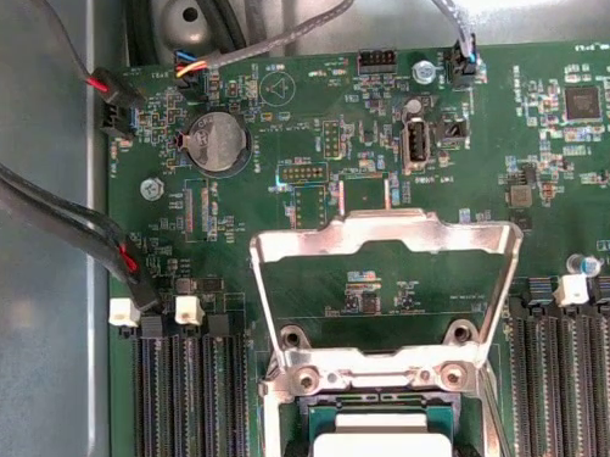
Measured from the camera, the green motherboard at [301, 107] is seventeen centimetres away.
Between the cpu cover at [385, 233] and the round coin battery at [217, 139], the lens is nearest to the cpu cover.
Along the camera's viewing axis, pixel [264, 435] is sixteen centimetres out.
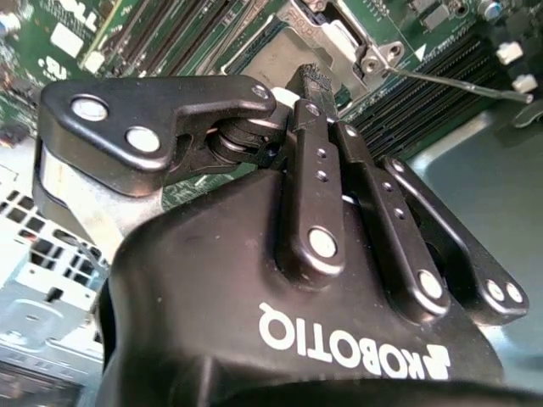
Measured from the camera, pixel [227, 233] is six centimetres away.
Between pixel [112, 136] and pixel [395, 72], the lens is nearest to pixel [112, 136].
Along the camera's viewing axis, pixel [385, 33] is sixteen centimetres out.
